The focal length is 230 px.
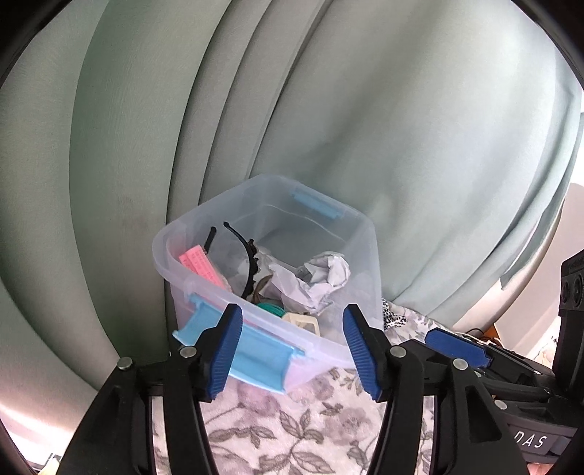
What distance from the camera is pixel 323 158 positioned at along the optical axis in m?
0.370

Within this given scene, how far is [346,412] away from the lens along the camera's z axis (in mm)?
245

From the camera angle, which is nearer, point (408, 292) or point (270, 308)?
point (270, 308)

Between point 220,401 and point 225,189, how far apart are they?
0.290m

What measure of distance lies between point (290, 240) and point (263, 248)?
63 mm

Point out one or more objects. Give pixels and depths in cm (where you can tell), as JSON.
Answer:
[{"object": "black headband", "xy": [250, 263], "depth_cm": 33.0}, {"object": "cream clip", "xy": [303, 323]}, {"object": "pink roller", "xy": [201, 265], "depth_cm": 19.7}, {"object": "clear plastic bin", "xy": [360, 234]}]

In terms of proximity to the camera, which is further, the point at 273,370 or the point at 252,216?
the point at 252,216

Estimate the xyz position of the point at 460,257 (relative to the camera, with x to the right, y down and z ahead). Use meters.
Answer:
(0.332, 0.013, 0.344)

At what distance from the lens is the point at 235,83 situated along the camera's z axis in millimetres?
217

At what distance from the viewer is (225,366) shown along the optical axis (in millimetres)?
81

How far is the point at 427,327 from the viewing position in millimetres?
454

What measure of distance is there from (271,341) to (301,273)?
149 millimetres

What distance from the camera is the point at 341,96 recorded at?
29.2cm

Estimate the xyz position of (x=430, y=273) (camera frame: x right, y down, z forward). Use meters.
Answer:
(0.285, 0.045, 0.390)

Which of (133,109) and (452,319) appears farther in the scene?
(452,319)

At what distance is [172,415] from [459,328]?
27.73 inches

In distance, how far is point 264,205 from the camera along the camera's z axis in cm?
41.0

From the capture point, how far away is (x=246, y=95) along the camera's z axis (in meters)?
0.233
